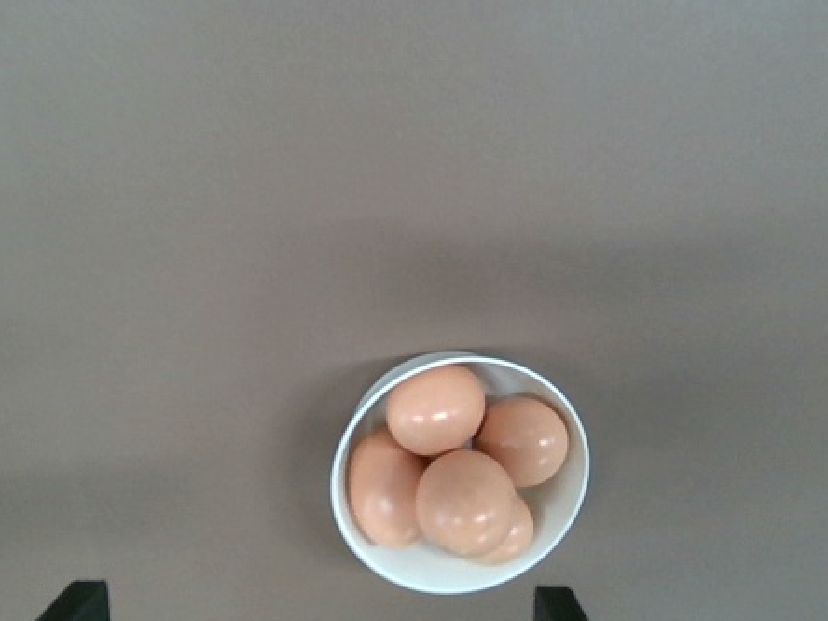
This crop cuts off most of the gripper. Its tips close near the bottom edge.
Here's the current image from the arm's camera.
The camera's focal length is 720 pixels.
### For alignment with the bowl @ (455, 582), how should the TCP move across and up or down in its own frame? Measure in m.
0.051 metres to the right, 0.078 metres down

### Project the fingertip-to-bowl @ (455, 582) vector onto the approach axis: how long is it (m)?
0.173 metres

